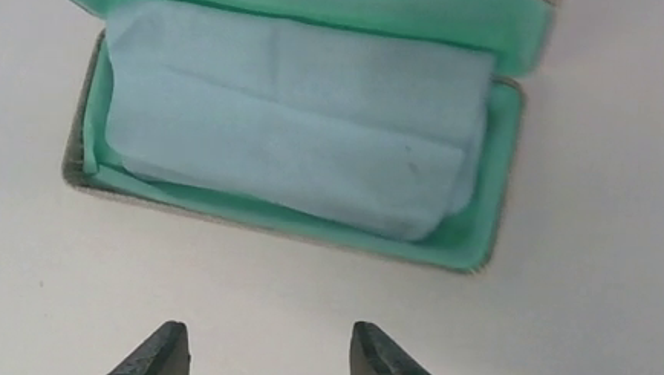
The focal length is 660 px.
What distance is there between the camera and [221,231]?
0.811 ft

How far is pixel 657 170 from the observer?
0.226 metres

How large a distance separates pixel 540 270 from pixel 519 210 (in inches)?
0.84

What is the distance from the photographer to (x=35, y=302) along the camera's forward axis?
25.4cm

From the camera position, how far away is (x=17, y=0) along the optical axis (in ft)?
0.926

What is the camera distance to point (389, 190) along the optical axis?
23.6cm

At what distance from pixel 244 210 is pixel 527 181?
0.100m

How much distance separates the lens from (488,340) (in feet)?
0.733

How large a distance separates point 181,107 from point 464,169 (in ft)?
0.357

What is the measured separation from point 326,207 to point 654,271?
110mm

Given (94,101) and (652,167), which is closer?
(652,167)

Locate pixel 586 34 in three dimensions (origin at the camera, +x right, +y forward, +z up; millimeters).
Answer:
(86, 239, 51)

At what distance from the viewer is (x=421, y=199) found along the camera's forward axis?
0.233 metres

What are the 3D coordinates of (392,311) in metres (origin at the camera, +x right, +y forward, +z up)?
(0.021, 0.231, -0.044)

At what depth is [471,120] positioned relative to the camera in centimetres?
22.9

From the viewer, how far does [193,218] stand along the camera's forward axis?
0.250 m

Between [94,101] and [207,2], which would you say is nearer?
[207,2]

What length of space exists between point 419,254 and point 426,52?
66mm

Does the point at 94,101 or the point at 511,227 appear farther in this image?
the point at 94,101

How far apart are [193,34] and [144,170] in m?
0.056

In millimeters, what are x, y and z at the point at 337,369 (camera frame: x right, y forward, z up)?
(2, 230, -65)
